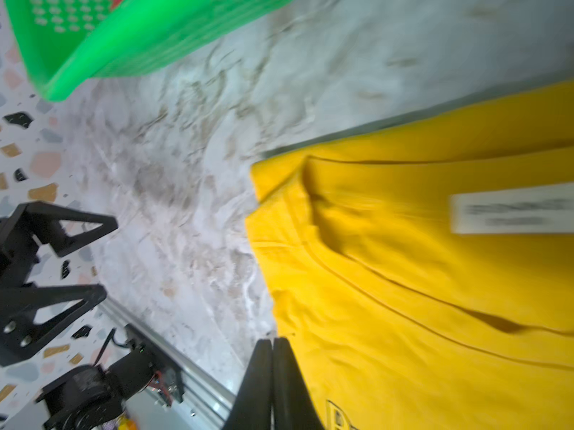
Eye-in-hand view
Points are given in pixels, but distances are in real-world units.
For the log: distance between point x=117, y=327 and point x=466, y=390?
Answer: About 67.7 centimetres, straight-line.
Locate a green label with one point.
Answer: I can't find the green label in this picture.
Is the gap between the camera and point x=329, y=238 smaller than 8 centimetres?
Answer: No
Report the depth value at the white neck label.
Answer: Roughly 10.2 centimetres from the viewpoint.
